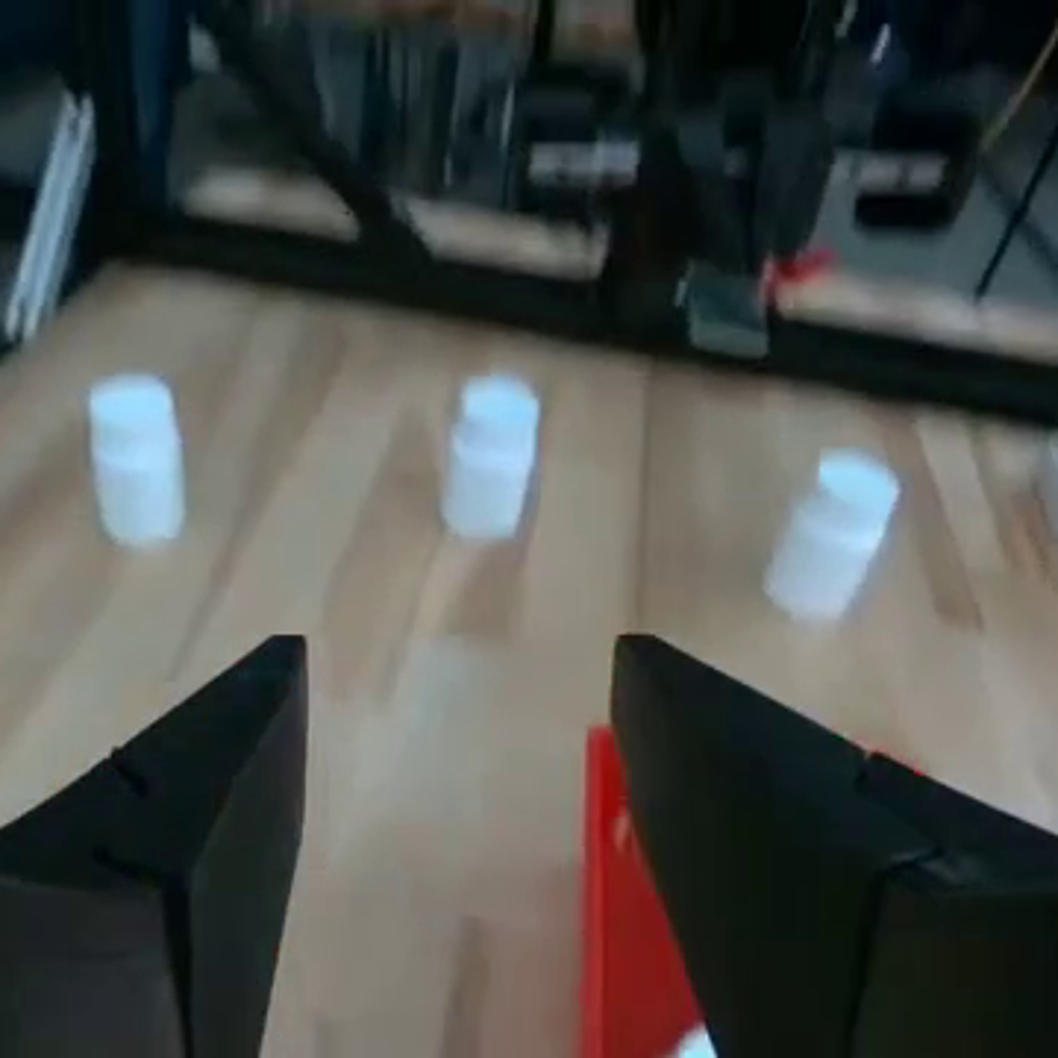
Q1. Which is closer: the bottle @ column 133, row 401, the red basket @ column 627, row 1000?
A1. red basket

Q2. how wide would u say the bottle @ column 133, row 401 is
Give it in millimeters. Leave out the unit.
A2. 37

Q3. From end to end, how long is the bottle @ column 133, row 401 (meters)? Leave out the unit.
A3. 0.077

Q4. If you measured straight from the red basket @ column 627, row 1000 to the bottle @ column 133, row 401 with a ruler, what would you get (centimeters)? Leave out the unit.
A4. 30.4

